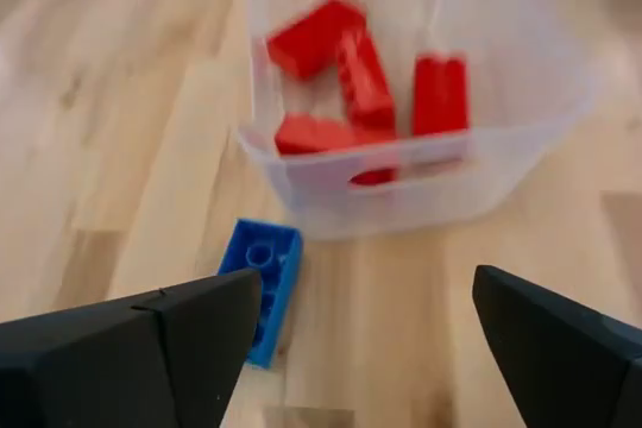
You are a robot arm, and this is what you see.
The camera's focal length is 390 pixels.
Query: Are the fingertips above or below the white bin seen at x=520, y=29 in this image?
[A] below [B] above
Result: A
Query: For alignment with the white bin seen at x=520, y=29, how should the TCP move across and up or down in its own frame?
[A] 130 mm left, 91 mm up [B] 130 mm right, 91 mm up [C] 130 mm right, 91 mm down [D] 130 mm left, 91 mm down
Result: B
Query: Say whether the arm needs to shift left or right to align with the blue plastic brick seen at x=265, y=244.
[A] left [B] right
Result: A
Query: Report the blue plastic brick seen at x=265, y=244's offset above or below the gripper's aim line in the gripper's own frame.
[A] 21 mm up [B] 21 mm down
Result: B
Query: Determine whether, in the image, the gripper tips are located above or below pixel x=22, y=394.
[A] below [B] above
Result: B
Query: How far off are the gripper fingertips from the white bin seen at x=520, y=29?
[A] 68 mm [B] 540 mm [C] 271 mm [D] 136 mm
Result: C
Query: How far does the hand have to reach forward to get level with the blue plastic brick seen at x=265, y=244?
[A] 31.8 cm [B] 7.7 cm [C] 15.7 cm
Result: B
